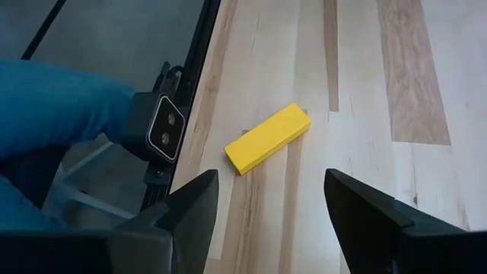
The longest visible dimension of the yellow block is 7.6 cm.
